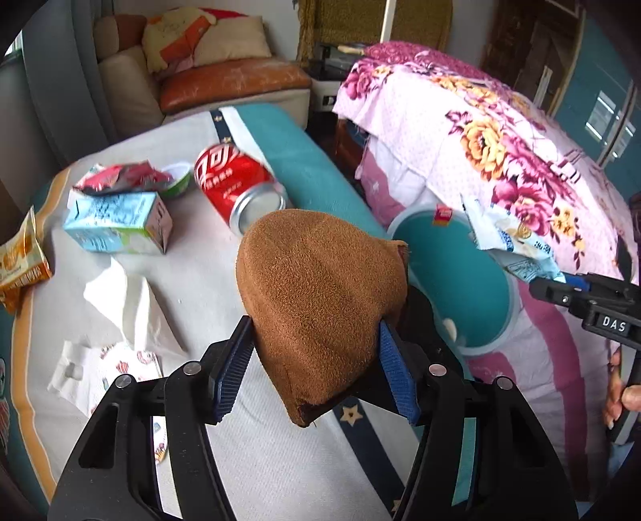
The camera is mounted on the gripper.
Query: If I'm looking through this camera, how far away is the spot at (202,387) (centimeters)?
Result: 6.9 cm.
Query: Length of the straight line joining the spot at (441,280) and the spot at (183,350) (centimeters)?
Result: 46.2 cm.
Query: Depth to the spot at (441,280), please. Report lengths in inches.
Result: 17.7 in.
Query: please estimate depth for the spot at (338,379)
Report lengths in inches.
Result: 3.9 in.
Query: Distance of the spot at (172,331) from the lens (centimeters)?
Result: 16.3 cm.
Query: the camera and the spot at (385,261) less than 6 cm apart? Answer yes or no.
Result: No.
